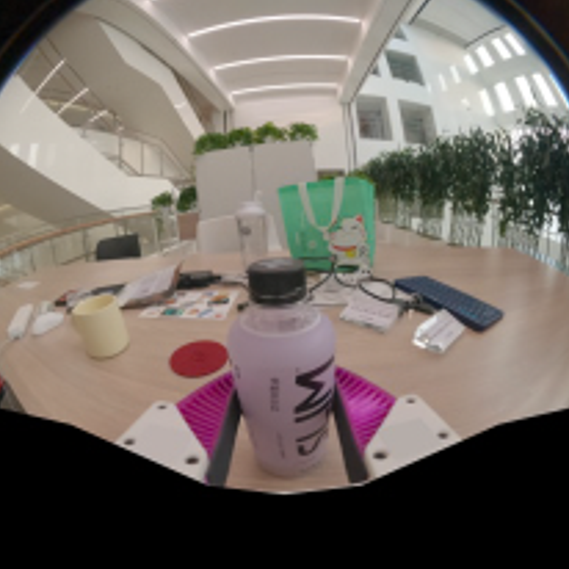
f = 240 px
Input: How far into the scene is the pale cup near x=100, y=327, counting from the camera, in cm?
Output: 29.3
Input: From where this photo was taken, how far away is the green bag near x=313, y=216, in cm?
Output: 65.1
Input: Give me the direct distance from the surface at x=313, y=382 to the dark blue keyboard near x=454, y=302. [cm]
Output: 46.1
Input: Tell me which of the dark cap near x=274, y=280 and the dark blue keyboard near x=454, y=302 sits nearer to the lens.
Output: dark cap
